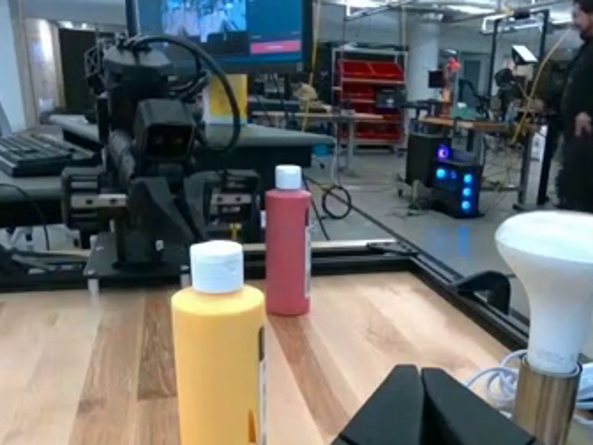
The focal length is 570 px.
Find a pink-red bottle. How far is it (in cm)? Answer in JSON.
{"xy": [288, 200], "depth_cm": 60.5}
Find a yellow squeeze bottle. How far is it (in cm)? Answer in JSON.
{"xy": [217, 306], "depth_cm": 29.6}
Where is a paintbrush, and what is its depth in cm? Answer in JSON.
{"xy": [253, 442], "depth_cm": 32.5}
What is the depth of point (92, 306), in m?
0.65
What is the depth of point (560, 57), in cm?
449.1
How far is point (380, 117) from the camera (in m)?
5.53
